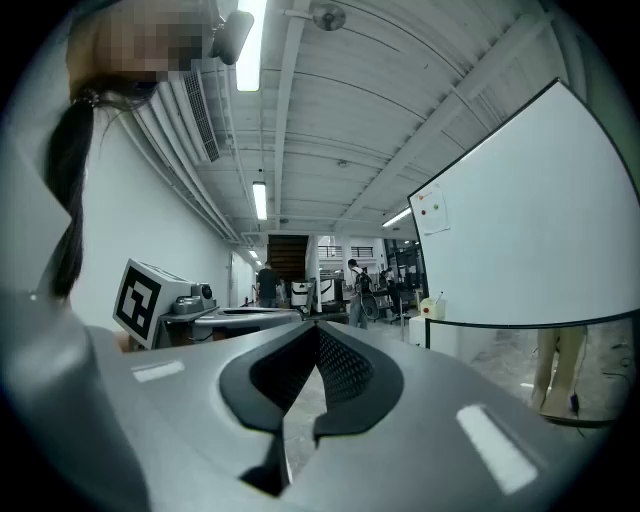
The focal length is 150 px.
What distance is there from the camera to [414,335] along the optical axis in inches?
65.03

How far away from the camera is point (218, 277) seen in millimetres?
3198

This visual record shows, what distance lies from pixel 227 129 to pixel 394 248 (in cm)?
468.9

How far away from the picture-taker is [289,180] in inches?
86.87

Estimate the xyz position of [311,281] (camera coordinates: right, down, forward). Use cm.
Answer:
(-24.8, 77.6, 403.6)

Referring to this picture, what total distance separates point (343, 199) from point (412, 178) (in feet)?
4.272

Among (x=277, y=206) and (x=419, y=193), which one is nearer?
(x=419, y=193)

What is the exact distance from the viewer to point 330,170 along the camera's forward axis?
2052 mm

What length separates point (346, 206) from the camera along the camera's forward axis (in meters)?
3.101

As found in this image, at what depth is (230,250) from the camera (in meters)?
3.934

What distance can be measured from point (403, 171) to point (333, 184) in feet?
3.745

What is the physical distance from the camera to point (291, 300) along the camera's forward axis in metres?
4.161

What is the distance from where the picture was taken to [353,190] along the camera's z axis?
2.555m

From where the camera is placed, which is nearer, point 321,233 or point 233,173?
point 233,173

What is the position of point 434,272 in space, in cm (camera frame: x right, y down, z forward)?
(65.8, 11.3, 74.9)

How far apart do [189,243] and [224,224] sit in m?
0.841

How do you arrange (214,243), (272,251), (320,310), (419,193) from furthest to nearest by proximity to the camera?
(272,251), (320,310), (214,243), (419,193)

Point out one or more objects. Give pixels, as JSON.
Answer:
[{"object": "whiteboard", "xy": [530, 240]}]
